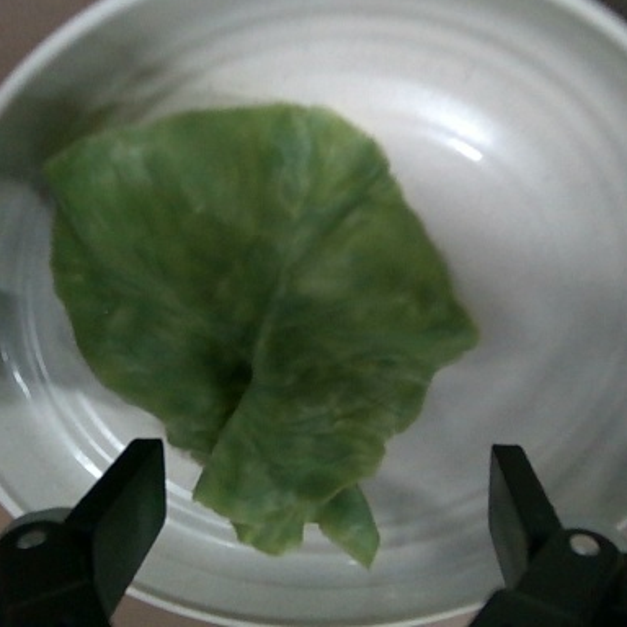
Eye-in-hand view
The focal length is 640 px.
(1) would the lettuce be more than 200 mm across
Solution: No.
(2) Determine the distance from the beige plate at [575, 219] to the lettuce at [257, 309]. Use mm.
Solution: Approx. 86 mm.
